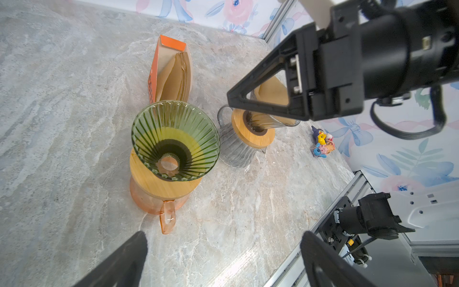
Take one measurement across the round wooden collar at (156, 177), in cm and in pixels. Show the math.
True size ≈ 8.0 cm
Opposite edges: (130, 167), (190, 192)
Size in pixels = sqrt((190 - 130)^2 + (192 - 167)^2) = 65 px
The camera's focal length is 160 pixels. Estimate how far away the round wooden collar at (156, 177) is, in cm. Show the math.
Distance from the camera = focal length * true size / size in pixels = 160 * 8.0 / 65 = 19.7 cm
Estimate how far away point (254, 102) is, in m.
0.168
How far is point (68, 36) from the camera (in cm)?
34.5
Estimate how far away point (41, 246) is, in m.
0.205
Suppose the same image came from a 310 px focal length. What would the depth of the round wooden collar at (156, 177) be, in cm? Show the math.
Distance from the camera = focal length * true size / size in pixels = 310 * 8.0 / 65 = 38.2 cm
